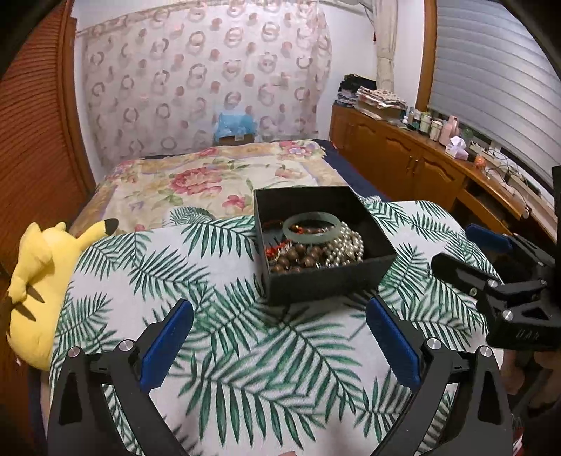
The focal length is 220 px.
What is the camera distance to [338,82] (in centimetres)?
168.7

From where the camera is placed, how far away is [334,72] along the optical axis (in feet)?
5.223

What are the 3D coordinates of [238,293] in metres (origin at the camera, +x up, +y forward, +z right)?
(-0.057, 0.216, -0.043)

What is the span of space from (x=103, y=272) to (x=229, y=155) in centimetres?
108.6

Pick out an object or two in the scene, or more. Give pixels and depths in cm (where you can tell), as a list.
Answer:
- green bangle [312,228]
- yellow plush toy [39,277]
- palm-leaf cloth [217,351]: 17.0 cm
- black box [326,284]: 19.3 cm

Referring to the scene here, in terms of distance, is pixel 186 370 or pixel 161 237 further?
pixel 161 237

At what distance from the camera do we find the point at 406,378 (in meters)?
0.060

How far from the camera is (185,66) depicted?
4.039ft

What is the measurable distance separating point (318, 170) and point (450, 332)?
101.7 cm

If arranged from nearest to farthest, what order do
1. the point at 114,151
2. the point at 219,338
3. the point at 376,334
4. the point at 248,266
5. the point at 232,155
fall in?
1. the point at 376,334
2. the point at 219,338
3. the point at 248,266
4. the point at 232,155
5. the point at 114,151

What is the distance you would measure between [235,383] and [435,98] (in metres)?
2.092

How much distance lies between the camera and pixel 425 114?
1.229 meters

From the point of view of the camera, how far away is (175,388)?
13.7 cm

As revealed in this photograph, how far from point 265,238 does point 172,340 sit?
0.198m

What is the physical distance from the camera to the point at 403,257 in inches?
10.32

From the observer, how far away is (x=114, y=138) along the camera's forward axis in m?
1.387

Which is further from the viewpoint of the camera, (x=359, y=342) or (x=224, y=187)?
(x=224, y=187)

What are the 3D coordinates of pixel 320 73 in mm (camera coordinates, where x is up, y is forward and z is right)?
(1550, 1566, 378)
